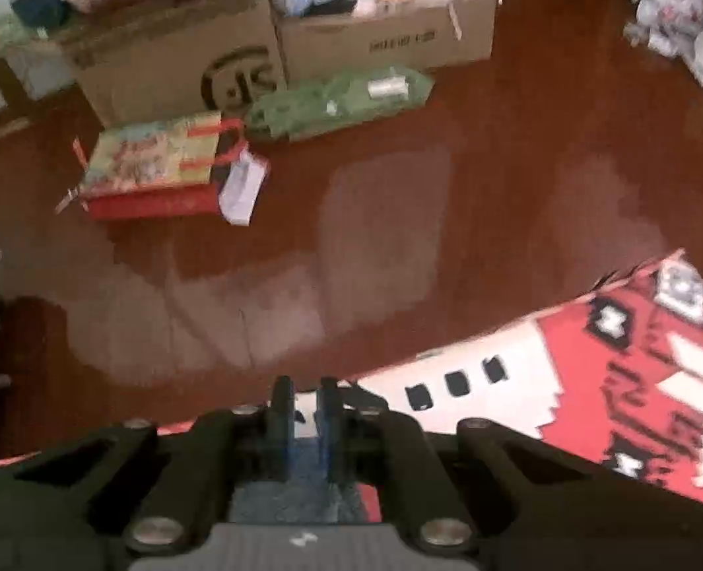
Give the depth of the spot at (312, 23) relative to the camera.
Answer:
86.8 centimeters
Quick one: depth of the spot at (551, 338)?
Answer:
21.2 centimeters
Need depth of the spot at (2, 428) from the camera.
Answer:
72.4 centimeters
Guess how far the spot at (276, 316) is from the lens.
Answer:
80.6 centimeters
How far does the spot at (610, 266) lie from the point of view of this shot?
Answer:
81.2 centimeters
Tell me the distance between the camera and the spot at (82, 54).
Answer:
75.1 centimeters
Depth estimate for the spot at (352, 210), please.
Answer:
89.5 centimeters
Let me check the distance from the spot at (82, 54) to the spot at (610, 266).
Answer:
105.8 centimeters
